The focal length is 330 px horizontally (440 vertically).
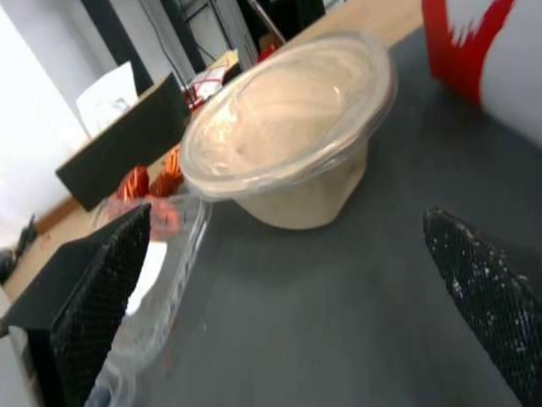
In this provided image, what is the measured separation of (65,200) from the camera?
0.673 metres

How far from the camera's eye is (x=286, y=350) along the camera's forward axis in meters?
0.207

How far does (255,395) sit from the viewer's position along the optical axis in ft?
0.651

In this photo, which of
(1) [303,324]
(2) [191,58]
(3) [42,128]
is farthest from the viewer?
(2) [191,58]

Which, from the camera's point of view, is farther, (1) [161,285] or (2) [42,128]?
(2) [42,128]

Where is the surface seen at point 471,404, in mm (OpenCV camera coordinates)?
(87, 65, 146)

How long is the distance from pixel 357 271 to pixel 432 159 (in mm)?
87

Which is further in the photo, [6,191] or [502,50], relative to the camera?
[6,191]

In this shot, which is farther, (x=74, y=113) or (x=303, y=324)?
(x=74, y=113)

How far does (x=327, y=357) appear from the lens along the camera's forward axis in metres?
0.191

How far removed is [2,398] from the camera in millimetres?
58

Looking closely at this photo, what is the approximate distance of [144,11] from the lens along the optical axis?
98.2 cm

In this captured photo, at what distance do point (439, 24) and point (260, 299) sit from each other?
193mm

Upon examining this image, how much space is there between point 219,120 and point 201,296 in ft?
0.429

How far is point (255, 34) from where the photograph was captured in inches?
97.94

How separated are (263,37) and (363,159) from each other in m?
2.412

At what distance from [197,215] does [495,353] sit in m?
0.297

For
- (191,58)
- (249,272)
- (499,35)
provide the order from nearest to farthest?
(499,35)
(249,272)
(191,58)

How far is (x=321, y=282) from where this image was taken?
0.226 metres

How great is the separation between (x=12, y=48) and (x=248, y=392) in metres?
0.664

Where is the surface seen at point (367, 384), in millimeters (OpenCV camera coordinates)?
(49, 69, 172)

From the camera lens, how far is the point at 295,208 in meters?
0.233

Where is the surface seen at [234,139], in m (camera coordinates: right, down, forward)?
(-0.035, -0.045, 0.310)
